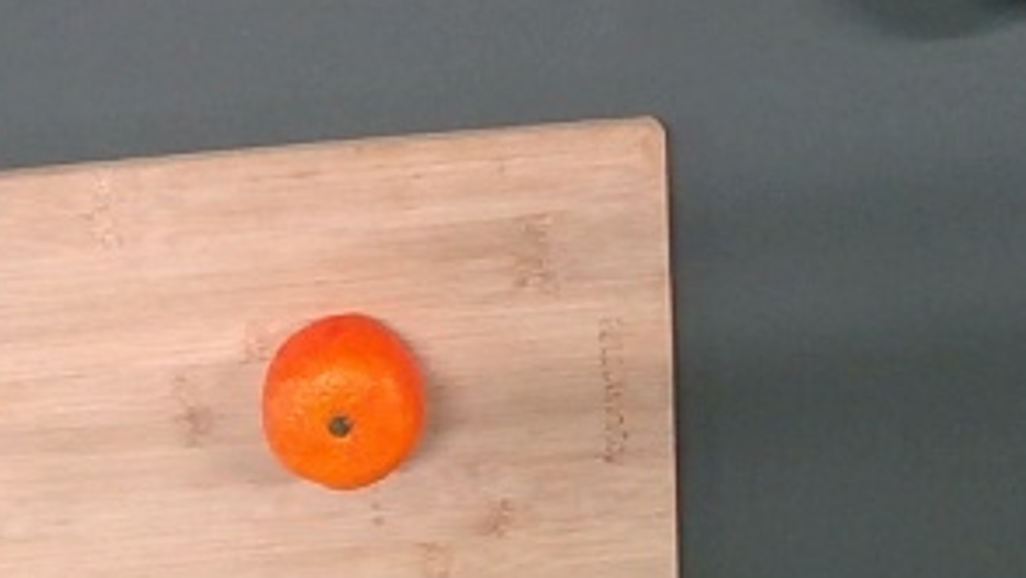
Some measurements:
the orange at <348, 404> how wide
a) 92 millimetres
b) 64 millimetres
b)
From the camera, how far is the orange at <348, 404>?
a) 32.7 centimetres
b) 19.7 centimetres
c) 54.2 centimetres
c)
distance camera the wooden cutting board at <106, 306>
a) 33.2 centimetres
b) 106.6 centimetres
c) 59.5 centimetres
c)
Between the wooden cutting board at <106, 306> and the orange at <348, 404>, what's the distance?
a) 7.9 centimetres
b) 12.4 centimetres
b)
